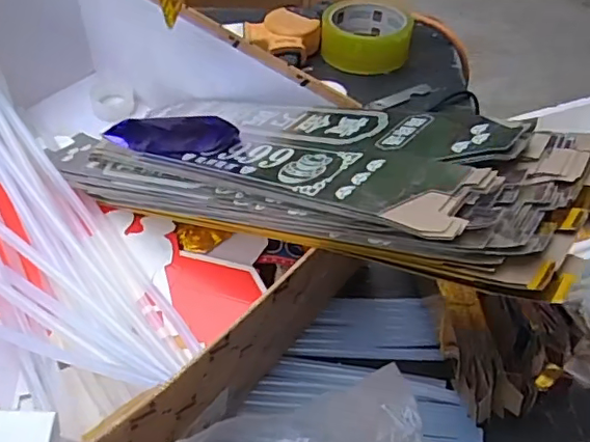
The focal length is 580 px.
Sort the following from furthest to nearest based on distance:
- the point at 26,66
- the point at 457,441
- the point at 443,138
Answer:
the point at 26,66 → the point at 457,441 → the point at 443,138

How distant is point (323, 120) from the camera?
1.064 feet

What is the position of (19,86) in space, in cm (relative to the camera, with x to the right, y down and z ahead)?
(-22.2, -10.8, 46.8)

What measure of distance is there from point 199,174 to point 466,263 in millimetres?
159

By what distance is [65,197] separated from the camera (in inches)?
15.26

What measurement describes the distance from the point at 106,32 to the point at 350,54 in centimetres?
24.5

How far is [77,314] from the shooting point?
1.084 ft

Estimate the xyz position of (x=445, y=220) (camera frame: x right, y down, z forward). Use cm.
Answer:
(5.7, 0.0, 22.1)

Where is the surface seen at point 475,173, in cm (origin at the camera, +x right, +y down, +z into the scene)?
(7.3, -1.9, 23.7)

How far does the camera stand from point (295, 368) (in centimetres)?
36.2

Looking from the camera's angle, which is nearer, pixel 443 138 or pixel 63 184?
pixel 443 138

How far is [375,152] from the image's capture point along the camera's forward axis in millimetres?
273

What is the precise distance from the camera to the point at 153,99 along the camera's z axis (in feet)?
1.562

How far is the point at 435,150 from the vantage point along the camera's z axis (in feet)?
0.853

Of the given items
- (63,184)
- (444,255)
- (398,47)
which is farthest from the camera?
(398,47)

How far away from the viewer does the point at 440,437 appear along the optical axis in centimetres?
33.0

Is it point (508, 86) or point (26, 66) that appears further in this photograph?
point (508, 86)

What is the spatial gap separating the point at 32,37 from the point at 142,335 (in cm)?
27.0

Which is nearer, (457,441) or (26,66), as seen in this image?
(457,441)

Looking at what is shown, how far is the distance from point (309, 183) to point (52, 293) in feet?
0.574

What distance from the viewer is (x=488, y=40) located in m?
1.692

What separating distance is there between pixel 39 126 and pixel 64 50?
0.065m

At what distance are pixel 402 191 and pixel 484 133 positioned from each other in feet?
0.167
